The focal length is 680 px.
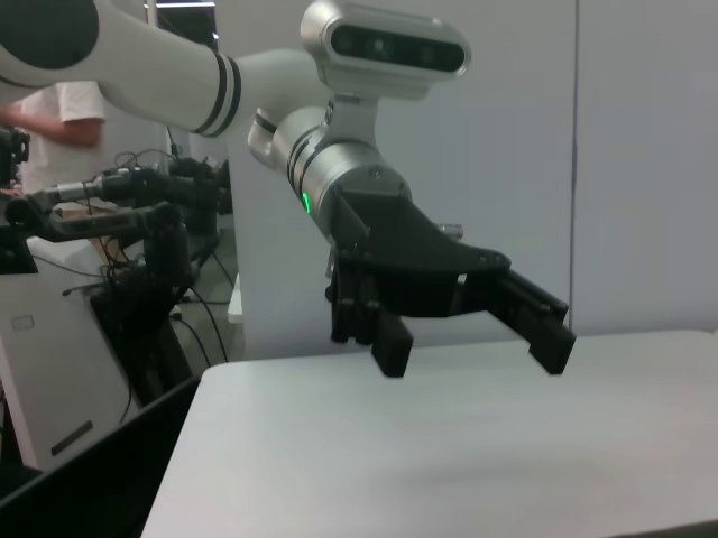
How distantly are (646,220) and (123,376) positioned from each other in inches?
53.66

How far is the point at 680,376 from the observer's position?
2.244ft

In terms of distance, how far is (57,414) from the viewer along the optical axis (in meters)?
1.551

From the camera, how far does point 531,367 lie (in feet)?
2.383

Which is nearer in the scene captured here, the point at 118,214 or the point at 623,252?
the point at 623,252

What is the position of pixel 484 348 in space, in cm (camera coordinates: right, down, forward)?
(13.9, 8.9, 79.4)

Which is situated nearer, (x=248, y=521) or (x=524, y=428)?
(x=248, y=521)

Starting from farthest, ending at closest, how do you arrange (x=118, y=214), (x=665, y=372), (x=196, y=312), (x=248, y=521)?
1. (x=196, y=312)
2. (x=118, y=214)
3. (x=665, y=372)
4. (x=248, y=521)

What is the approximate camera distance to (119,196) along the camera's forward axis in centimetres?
151.0

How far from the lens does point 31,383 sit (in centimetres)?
148.9

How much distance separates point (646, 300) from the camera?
0.842 meters

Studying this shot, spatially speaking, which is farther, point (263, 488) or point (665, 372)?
point (665, 372)

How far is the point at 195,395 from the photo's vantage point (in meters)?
0.698

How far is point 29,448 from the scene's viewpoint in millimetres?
1480

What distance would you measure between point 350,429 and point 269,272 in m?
0.276

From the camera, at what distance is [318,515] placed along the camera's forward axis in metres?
0.471

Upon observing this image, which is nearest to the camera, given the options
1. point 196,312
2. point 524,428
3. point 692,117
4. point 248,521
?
point 248,521

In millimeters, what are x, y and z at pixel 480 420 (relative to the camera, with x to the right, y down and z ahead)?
(102, 132, 602)

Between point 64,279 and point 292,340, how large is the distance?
0.968 meters

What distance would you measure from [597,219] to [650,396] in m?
0.254

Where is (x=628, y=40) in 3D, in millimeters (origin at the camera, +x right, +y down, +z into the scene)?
(297, -261, 775)

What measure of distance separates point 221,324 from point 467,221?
144.4 centimetres

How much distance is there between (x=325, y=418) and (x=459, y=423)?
4.80 inches
